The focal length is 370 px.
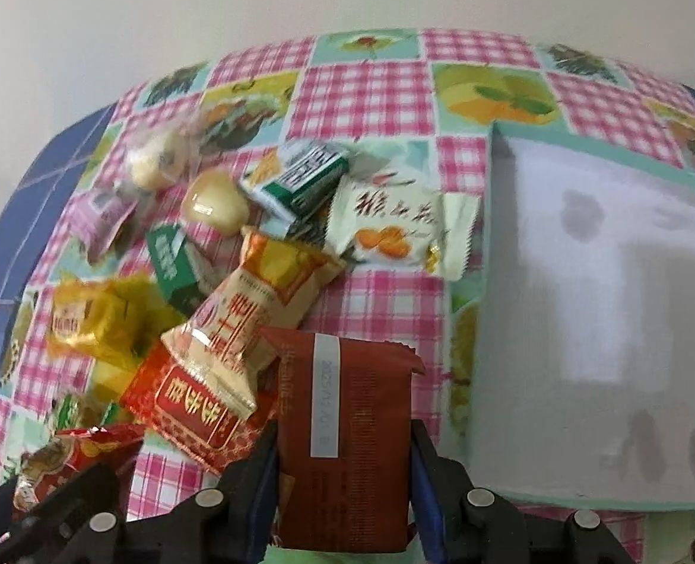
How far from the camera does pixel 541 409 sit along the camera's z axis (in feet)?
0.514

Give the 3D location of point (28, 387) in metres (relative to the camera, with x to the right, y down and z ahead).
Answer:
(-0.289, 0.082, 0.225)

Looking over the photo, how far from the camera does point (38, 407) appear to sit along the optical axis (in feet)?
0.699

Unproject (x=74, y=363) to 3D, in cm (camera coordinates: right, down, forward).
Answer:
(-21.8, 5.6, 22.7)

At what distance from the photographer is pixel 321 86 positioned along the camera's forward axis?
0.322 meters

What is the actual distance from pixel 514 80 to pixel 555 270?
0.215 meters

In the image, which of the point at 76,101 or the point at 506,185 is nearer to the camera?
the point at 506,185

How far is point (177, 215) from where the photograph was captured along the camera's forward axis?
0.918 feet

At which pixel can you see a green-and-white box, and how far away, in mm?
[304, 182], 227 mm

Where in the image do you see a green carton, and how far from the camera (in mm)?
(173, 265), 192 mm

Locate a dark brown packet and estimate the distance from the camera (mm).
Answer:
[342, 437], 97 mm

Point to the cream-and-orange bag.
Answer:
(250, 325)

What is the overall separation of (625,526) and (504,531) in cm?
14.4

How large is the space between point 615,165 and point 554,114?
0.254 ft

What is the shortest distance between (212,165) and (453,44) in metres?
0.283

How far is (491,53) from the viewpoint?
1.033 feet

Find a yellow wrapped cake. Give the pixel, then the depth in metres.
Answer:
(96, 319), 0.190 metres

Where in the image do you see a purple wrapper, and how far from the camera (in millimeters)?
(105,215), 251 millimeters

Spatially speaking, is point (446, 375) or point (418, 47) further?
point (418, 47)

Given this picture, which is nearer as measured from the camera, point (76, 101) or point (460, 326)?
point (460, 326)

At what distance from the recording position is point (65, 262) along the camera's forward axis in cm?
29.0

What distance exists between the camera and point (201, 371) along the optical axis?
172 millimetres

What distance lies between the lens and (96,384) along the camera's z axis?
0.699 ft
